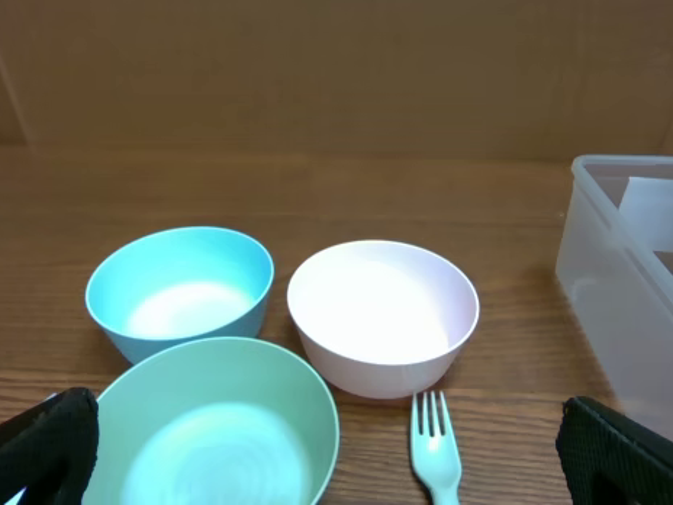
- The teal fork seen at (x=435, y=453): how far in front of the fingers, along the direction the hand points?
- Moving straight along its axis, the tool tip reaches the level of the teal fork seen at (x=435, y=453) after 10.2 centimeters.
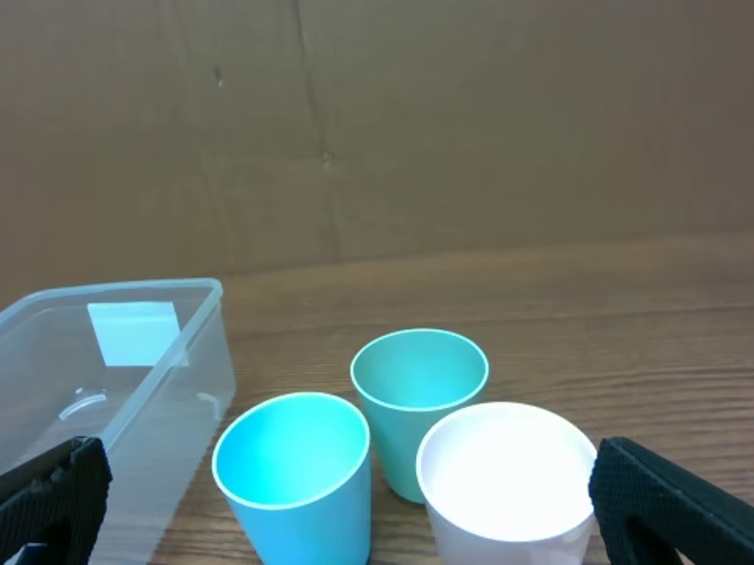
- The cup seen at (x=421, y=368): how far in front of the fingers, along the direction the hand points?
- Moving straight along its axis, the tool tip reaches the level of the cup seen at (x=421, y=368) after 20.5 centimeters.
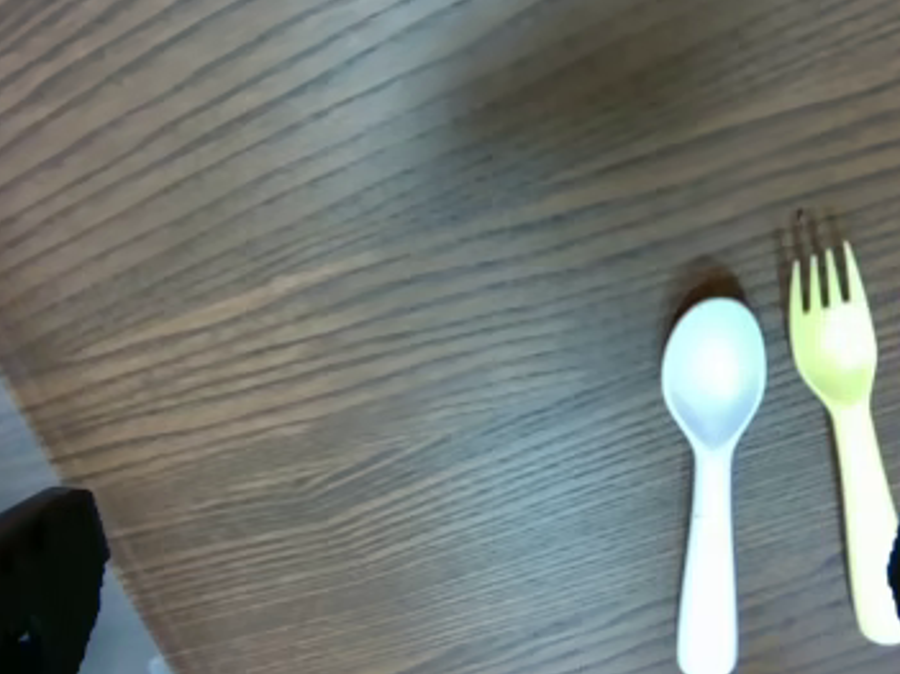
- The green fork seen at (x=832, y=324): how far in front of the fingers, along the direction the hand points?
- Moving straight along its axis, the tool tip reaches the level of the green fork seen at (x=832, y=324) after 15.2 centimeters.
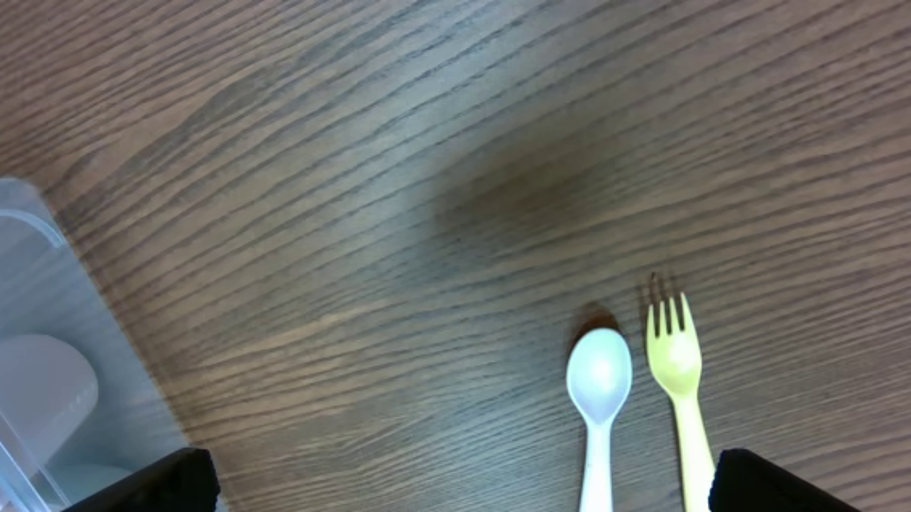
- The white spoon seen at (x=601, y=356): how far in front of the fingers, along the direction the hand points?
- Moving straight along its axis, the tool tip reaches the level of the white spoon seen at (x=601, y=356) after 14.9 centimeters.
